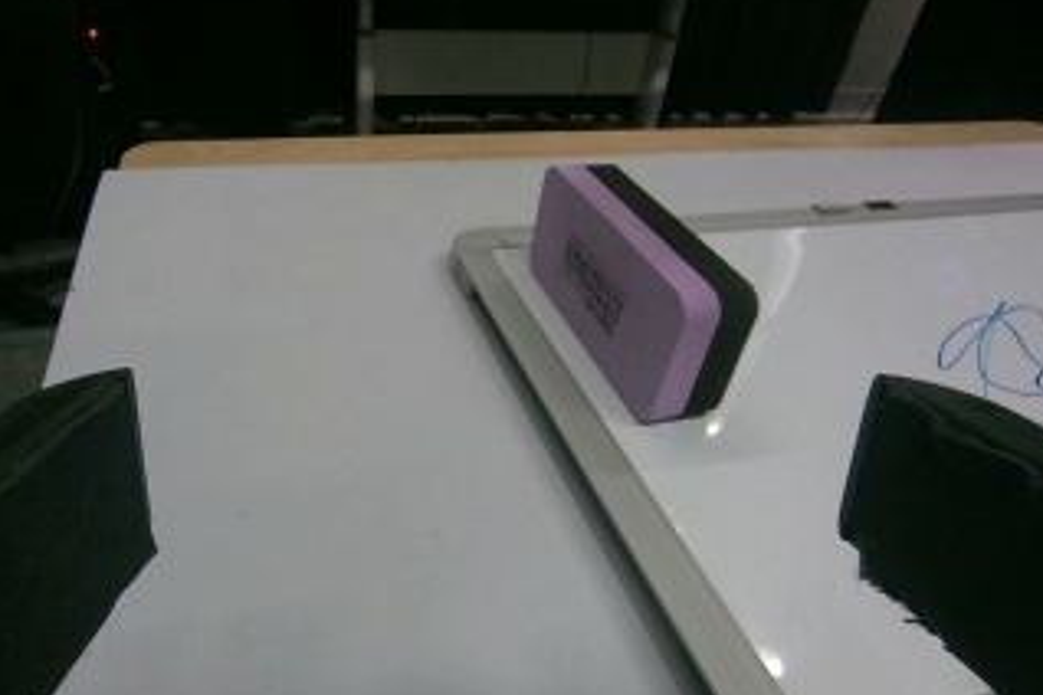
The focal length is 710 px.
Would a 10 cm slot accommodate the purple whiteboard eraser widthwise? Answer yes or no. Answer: yes
